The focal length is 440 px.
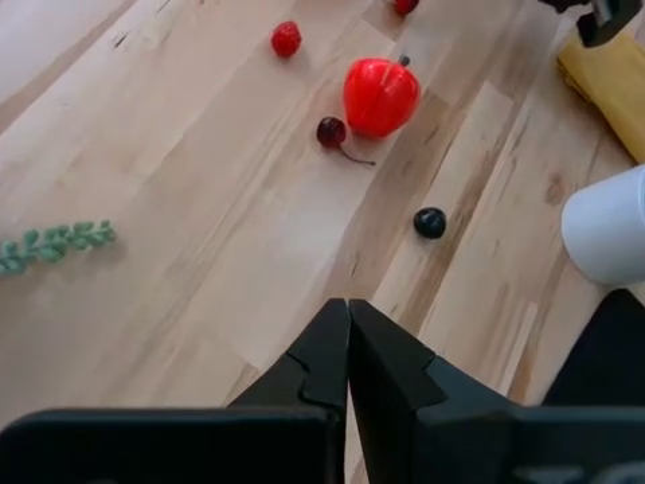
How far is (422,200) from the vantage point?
35.7 cm

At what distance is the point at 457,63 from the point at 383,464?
0.403 m

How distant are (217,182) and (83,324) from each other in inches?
4.94

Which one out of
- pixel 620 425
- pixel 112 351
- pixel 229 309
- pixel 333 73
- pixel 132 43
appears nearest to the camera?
pixel 620 425

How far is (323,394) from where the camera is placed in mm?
61

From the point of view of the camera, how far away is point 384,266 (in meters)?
0.333

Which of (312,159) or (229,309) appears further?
(312,159)

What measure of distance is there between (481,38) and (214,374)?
386 millimetres

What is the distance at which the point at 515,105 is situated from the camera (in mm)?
414

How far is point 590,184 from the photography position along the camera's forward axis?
1.377ft

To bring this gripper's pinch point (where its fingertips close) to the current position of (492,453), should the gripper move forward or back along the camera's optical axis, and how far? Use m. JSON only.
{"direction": "back", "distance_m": 0.070}

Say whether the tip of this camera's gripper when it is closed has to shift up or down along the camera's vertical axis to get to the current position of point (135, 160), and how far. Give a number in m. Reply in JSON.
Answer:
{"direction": "up", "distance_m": 0.075}

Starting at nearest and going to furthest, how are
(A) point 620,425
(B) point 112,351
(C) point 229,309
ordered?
(A) point 620,425 → (B) point 112,351 → (C) point 229,309

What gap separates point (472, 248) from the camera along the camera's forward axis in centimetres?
36.1

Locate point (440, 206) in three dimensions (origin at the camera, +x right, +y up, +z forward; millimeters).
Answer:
(97, 29, 361)

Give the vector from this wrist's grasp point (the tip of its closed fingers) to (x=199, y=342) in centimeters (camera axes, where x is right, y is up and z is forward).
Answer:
(-8.8, -4.5, 16.9)

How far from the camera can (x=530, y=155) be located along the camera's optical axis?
1.328ft

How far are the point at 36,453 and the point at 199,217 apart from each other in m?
0.272

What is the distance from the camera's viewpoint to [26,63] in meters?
0.285

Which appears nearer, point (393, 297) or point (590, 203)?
point (393, 297)

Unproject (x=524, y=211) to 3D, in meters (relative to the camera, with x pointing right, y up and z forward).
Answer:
(0.179, 0.027, 0.387)

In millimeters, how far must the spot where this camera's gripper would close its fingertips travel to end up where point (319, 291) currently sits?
203

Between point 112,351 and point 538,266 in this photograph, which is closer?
point 112,351

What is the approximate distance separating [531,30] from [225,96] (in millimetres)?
329

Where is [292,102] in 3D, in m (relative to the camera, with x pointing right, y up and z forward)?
(-0.024, 0.109, 0.340)

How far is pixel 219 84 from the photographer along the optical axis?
12.81 inches

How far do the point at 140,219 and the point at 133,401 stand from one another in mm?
114
